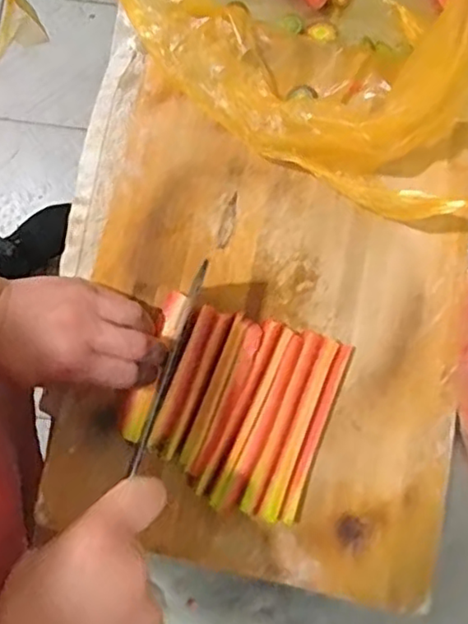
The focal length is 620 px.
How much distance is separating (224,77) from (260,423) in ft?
0.906

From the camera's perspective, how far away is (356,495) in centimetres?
54.9

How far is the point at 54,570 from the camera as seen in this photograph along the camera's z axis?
1.142 feet

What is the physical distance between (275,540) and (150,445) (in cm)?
12.2

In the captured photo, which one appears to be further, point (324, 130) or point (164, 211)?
point (164, 211)

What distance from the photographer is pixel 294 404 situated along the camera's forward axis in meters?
0.530

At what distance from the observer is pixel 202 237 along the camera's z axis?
1.727 feet

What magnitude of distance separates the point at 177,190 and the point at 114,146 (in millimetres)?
70

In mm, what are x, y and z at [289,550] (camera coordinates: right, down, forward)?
(38, 171, 548)

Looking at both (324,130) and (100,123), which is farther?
(100,123)

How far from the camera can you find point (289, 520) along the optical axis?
532mm

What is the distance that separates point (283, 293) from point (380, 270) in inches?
3.35

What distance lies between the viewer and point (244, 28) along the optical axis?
20.31 inches

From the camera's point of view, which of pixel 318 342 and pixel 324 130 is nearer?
pixel 324 130

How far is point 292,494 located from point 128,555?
19.8cm

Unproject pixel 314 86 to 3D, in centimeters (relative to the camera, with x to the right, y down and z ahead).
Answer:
(7.2, -20.0, 52.7)

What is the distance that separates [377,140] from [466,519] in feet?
1.053

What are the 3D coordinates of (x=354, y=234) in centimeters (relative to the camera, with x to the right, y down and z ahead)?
(10.1, -7.1, 54.1)

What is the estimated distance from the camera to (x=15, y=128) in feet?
4.189

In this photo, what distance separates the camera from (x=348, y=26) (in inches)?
22.01

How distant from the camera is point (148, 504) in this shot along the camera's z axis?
1.260 feet
